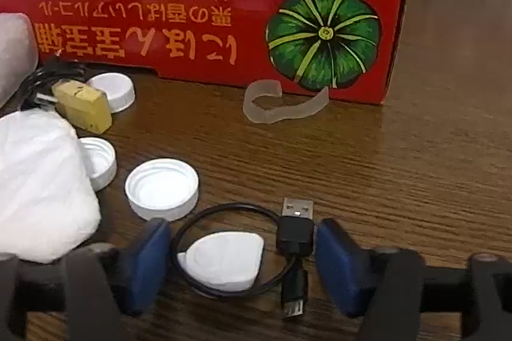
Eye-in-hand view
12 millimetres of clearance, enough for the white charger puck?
No.

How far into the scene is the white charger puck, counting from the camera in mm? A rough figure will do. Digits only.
150

